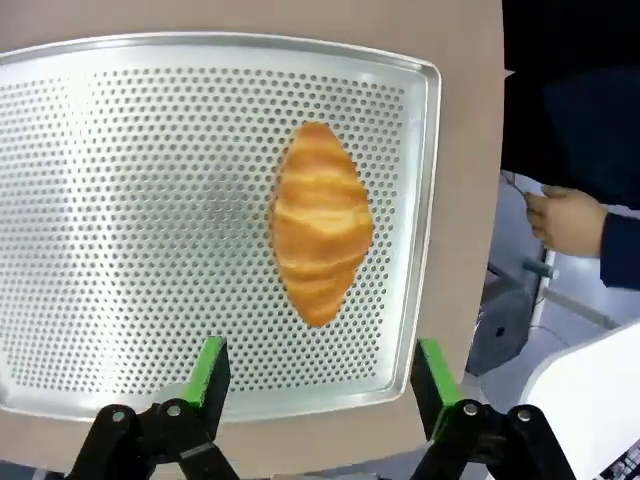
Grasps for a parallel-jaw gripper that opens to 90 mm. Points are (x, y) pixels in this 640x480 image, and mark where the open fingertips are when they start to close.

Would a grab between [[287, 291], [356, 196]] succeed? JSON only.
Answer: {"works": false, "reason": "slips"}

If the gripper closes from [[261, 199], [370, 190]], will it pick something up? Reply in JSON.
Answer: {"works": true}

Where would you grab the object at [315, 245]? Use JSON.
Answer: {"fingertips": [[257, 233], [376, 223]]}

